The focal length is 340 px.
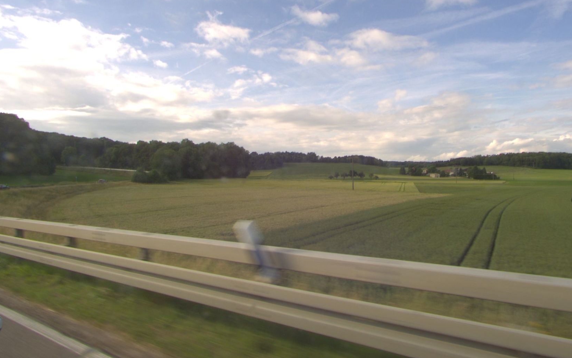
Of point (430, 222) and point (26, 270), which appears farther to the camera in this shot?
point (430, 222)

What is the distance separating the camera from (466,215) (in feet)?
173

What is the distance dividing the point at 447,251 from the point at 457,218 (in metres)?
23.5

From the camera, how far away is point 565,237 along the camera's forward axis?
3592cm

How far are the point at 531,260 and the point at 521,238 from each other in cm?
1100

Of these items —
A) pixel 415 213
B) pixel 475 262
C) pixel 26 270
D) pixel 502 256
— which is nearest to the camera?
pixel 26 270

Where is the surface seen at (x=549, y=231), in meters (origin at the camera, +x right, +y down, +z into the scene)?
(32.34, 6.12, 40.03)

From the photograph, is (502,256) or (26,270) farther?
(502,256)

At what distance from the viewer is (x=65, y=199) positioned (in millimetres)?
81010

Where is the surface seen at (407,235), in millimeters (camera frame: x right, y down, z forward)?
(13628, 6153, 37570)

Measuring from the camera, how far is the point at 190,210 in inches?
2439

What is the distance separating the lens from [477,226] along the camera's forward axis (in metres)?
43.7

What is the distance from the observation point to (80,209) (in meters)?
63.8

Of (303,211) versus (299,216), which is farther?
(303,211)

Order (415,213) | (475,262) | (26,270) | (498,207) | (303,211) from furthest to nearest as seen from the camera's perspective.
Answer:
1. (498,207)
2. (303,211)
3. (415,213)
4. (475,262)
5. (26,270)

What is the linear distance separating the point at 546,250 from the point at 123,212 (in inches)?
2329

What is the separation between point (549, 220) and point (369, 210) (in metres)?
26.7

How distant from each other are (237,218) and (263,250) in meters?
23.5

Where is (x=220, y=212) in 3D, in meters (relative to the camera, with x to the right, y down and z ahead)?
(-11.28, 5.51, 59.22)

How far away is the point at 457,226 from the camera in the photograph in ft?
143

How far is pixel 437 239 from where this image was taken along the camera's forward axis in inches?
1389

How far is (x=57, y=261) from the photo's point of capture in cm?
519

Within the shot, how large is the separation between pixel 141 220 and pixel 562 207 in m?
83.1
